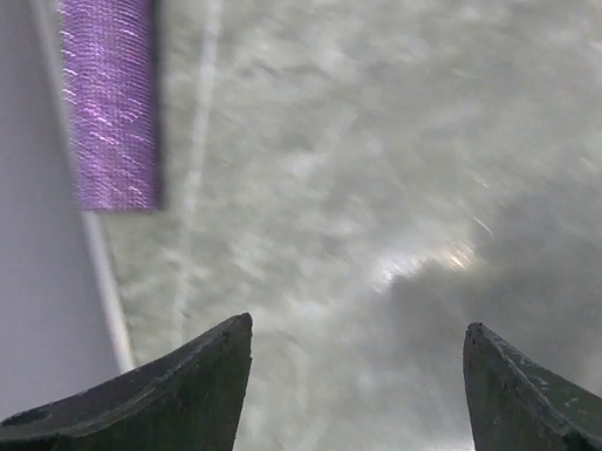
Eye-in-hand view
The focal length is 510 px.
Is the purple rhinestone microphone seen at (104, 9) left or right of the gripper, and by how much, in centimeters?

13.1 to the left

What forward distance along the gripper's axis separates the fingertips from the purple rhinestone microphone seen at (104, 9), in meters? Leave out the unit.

0.174

